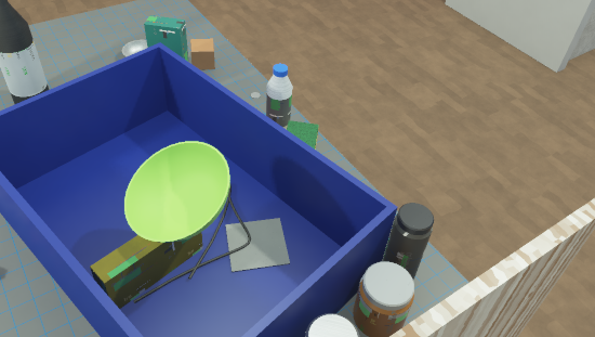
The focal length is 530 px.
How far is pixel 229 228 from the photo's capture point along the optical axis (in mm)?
967

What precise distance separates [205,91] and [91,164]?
0.271 meters

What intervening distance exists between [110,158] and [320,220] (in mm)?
446

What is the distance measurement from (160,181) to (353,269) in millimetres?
344

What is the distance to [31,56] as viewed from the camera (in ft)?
3.572

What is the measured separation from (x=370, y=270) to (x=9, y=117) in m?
0.657

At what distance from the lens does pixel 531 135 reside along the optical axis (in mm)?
2198

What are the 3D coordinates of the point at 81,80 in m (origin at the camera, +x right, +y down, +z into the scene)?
(-0.398, -0.162, 0.976)

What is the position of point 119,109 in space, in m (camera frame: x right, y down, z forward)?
(-0.363, -0.119, 1.082)

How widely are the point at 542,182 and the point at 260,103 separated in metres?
1.299

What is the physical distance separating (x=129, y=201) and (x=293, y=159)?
10.97 inches

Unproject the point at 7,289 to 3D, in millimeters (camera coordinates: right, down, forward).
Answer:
(-463, 193, 862)

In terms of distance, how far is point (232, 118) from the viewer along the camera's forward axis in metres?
1.003

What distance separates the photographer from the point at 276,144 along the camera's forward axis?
0.939m

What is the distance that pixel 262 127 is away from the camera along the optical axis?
3.093 ft

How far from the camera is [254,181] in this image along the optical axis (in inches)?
41.46

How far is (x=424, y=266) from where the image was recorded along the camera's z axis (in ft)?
3.092

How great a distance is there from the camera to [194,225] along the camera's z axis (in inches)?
33.00
